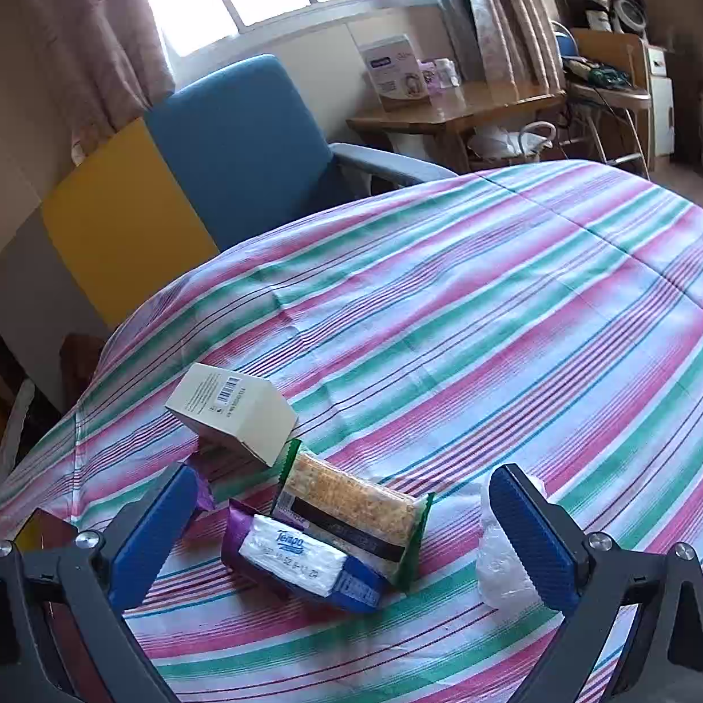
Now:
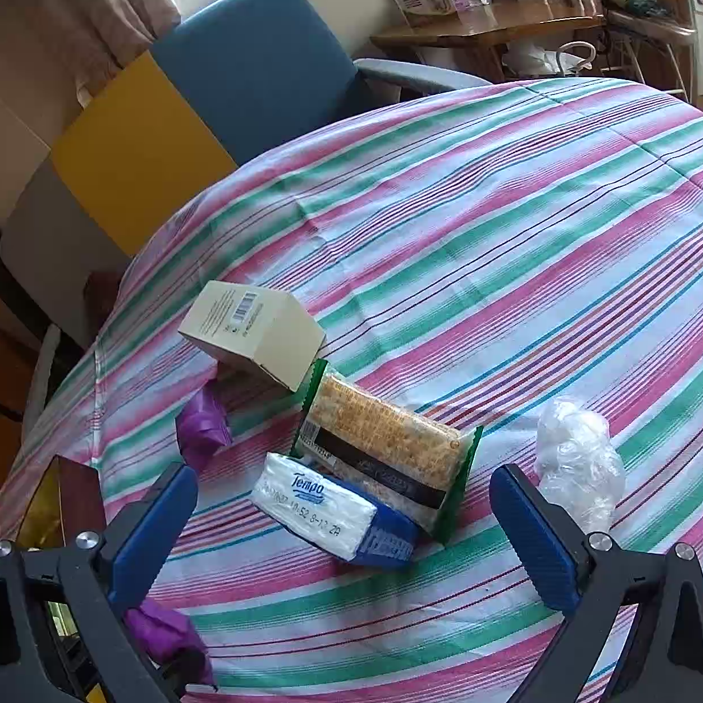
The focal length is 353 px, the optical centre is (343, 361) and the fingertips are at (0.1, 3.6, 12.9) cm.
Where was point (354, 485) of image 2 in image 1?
[327, 541]
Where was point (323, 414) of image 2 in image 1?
[298, 485]
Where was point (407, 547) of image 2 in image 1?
[374, 594]
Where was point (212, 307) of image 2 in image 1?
[198, 388]
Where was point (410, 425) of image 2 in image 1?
[373, 494]
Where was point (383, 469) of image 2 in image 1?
[350, 530]
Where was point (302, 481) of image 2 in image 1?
[285, 536]
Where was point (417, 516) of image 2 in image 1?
[382, 569]
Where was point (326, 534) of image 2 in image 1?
[306, 577]
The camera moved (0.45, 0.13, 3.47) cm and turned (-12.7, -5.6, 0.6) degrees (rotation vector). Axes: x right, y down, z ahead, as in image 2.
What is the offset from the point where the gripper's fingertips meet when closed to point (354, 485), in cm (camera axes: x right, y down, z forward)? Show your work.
Same point in image 1: (327, 541)
Lens distortion: too large to triangulate
Estimated depth ≈ 16.8 cm
Right of the camera ≈ 0.5 cm
Down from the camera ≈ 6.2 cm
From the fingertips = (right, down, depth) − fingertips = (0.5, 6.2, 16.8) − (0.1, 3.6, 12.9) = (0.4, 2.6, 3.9) cm
Between the fingers? no
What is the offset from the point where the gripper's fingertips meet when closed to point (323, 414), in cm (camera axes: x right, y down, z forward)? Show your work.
Same point in image 1: (298, 485)
Lens distortion: too large to triangulate
Estimated depth ≈ 19.3 cm
Right of the camera = (x − centre x) × depth / focal length = (323 − 343) × 19.3 / 353 = -1.1 cm
Down from the camera = (y − centre y) × depth / focal length = (414 − 361) × 19.3 / 353 = 2.9 cm
From the fingertips = (right, down, depth) − fingertips = (-1.1, 2.9, 19.3) − (0.1, 3.6, 12.9) = (-1.2, -0.7, 6.4) cm
Between the fingers? no
